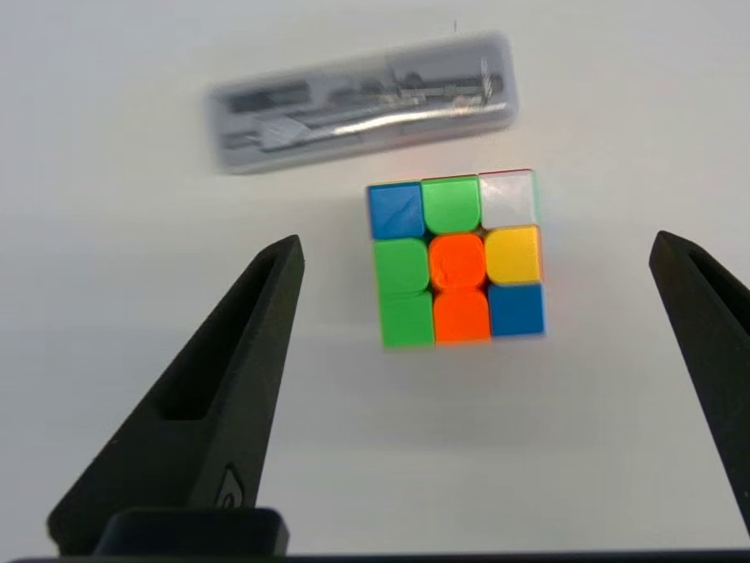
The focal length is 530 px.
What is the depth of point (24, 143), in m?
0.236
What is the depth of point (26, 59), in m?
0.233
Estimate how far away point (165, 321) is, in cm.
24.1
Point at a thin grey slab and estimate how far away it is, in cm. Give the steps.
Pixel: (364, 104)
Opposite edges: (354, 59), (370, 153)
Size in pixels = √((370 − 354)² + (153 − 59)²) = 95 px
True size ≈ 3.8 cm
Distance = focal length × true size ÷ size in pixels = 530 × 3.8 ÷ 95 = 21.2 cm
